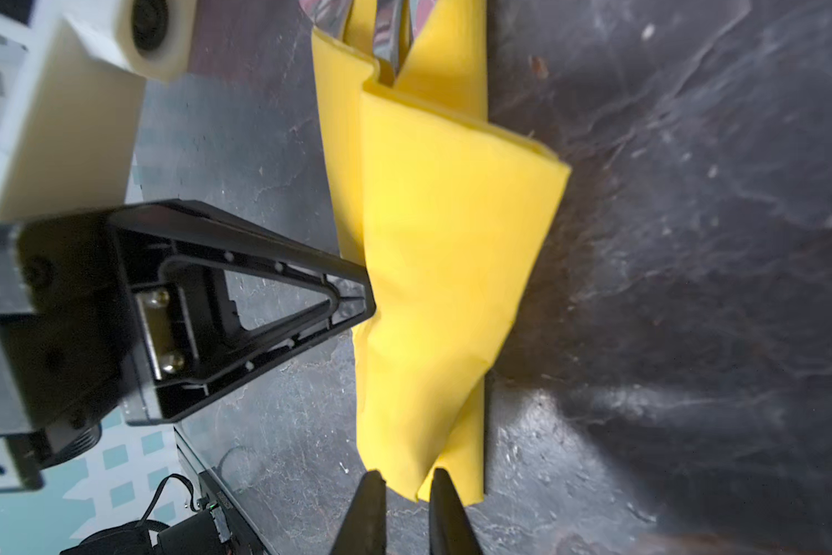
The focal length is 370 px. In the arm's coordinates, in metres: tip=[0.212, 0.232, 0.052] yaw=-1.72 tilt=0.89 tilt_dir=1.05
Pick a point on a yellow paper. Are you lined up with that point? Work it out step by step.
Yellow paper: at (448, 190)
Spot straight below the gripper: (497, 434)
Error right in the picture: about 0.005 m, after correcting for the viewing angle (in raw pixels, the point is left of the landing spot)
Error up in the picture: about 0.070 m
Picture right, in the arm's axes = (cos(yaw), sin(yaw)) = (cos(-1.72), sin(-1.72)) = (-0.149, -0.989)
Picture up, in the arm's axes = (-sin(yaw), cos(yaw)) = (0.989, -0.149)
Move = error right * picture right + error up * picture up = 0.005 * (-0.149, -0.989) + 0.070 * (0.989, -0.149) = (0.068, -0.015) m
Goal = tip + move = (0.212, 0.232) + (0.068, -0.015) = (0.280, 0.217) m
Length of the move = sqrt(0.068^2 + (-0.015)^2) = 0.070 m
Lined up (within 0.02 m)? 0.070 >= 0.02, so no
